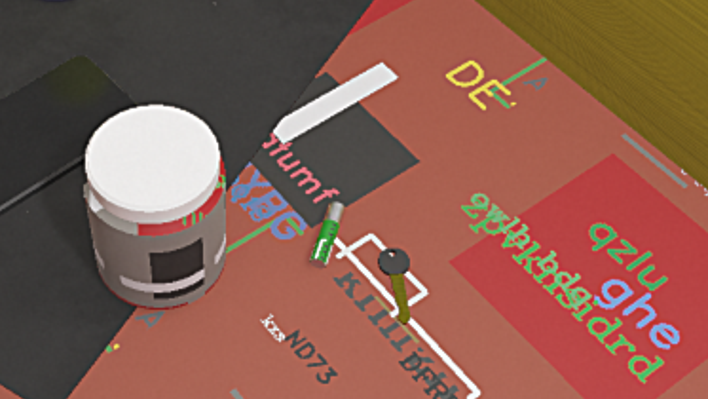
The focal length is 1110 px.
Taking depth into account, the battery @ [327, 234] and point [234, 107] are 12.3 centimetres apart.
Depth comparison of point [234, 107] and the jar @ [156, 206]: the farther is point [234, 107].
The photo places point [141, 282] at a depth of 61.6 centimetres.
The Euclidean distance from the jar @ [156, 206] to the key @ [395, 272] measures 17.1 centimetres.
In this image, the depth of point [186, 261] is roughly 60.8 centimetres.
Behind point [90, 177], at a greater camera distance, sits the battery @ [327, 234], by 10.4 centimetres.
